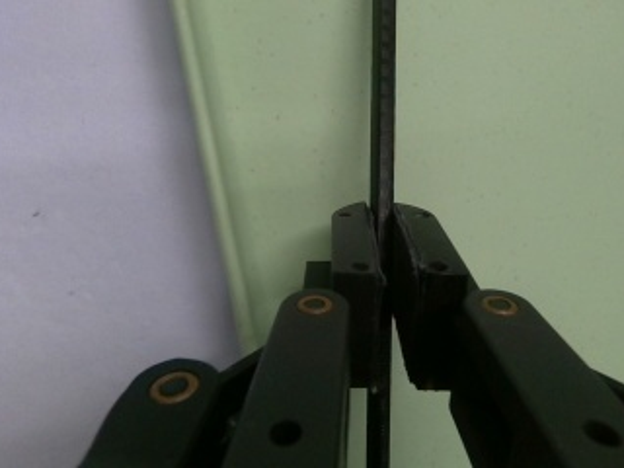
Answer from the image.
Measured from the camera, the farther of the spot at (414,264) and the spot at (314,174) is the spot at (314,174).
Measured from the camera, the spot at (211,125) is ten centimetres away.
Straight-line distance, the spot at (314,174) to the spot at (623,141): twelve centimetres.
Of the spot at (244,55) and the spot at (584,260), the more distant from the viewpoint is the spot at (584,260).
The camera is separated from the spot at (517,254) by thirteen centimetres.
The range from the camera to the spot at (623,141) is fifteen centimetres.
